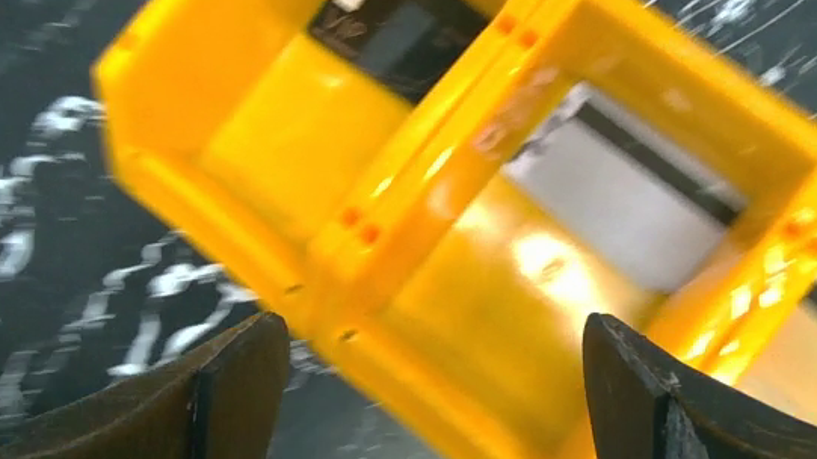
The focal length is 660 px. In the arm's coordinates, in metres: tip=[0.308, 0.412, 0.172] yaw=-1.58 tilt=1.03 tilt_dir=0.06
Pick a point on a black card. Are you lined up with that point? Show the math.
Black card: pixel (394, 23)
Going straight down, the gripper lands at: (481, 338)
Gap right in the picture ~ -0.038 m
Gap up in the picture ~ 0.150 m
Picture right, in the arm's axes = (cos(yaw), sin(yaw)) = (cos(-1.58), sin(-1.58)) = (-0.009, -1.000)
Picture up, in the arm's axes = (-sin(yaw), cos(yaw)) = (1.000, -0.009)
Move = gap right * picture right + gap up * picture up = -0.038 * (-0.009, -1.000) + 0.150 * (1.000, -0.009) = (0.150, 0.037) m
Target = tip + move = (0.308, 0.412) + (0.150, 0.037) = (0.458, 0.449) m
Length of the move = sqrt(0.150**2 + 0.037**2) = 0.154 m
Lined up (within 0.02 m)? 0.154 >= 0.02, so no
